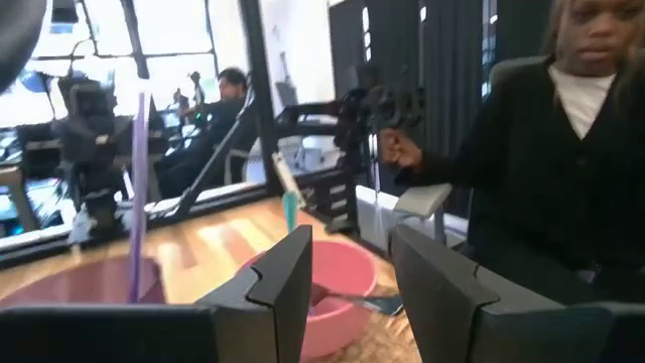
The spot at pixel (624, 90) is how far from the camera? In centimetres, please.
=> About 54.1 cm
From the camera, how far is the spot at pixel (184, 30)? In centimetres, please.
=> About 345.5 cm
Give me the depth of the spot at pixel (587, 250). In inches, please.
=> About 24.3 in
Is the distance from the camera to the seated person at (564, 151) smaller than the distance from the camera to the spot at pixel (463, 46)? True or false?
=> True
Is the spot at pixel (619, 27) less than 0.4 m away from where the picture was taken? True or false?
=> False
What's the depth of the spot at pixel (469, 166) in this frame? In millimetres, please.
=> About 741 mm
